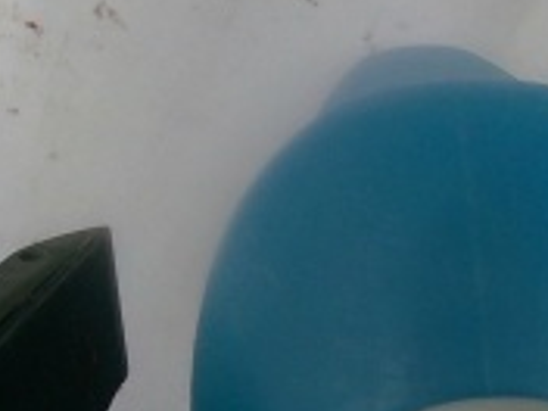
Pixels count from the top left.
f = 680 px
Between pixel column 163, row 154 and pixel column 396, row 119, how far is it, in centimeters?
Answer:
17.0 centimeters
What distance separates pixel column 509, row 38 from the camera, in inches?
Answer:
8.1 inches
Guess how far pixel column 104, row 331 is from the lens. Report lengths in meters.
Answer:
0.095 meters
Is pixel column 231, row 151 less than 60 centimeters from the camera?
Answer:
yes
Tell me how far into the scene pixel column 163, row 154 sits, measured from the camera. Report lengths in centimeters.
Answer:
22.8 centimeters
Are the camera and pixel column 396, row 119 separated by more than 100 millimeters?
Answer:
no
